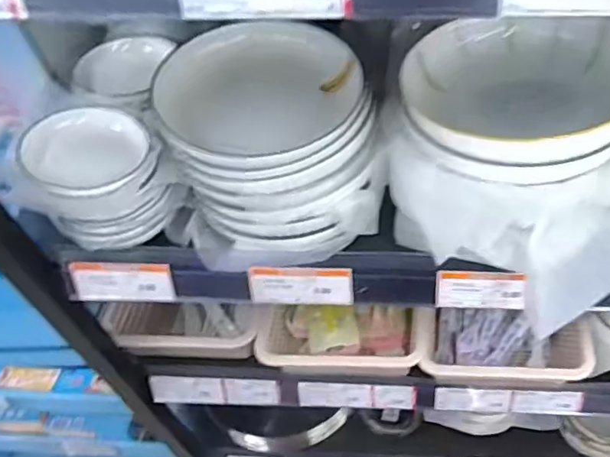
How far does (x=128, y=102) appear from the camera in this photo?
61.5 centimetres

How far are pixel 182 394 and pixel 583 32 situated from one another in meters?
0.612

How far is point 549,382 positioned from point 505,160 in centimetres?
32.3

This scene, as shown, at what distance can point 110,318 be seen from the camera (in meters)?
0.754

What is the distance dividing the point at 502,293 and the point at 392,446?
48.8 centimetres

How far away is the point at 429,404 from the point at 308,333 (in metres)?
0.178

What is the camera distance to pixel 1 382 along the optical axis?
95.0cm

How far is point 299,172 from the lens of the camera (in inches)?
19.85

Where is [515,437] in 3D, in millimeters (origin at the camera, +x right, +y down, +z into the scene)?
(335, 331, 844)

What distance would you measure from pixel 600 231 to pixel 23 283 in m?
0.529

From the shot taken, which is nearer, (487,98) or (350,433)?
(487,98)

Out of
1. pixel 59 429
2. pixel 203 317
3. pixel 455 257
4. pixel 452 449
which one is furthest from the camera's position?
pixel 59 429

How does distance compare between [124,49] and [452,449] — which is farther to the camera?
[452,449]

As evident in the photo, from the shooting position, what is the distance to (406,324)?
0.708 metres

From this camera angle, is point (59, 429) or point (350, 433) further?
point (59, 429)

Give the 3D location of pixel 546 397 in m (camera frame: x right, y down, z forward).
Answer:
(0.295, 0.204, 0.649)

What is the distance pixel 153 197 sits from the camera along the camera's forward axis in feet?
1.890

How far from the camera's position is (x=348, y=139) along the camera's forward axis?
0.512 meters

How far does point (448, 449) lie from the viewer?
0.865 metres

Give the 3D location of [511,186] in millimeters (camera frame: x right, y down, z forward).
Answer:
(162, -32, 445)

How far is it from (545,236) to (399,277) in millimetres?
144

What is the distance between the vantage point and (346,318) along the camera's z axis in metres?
0.711

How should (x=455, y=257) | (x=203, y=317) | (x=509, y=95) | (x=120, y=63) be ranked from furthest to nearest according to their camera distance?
(x=203, y=317) > (x=120, y=63) > (x=509, y=95) > (x=455, y=257)
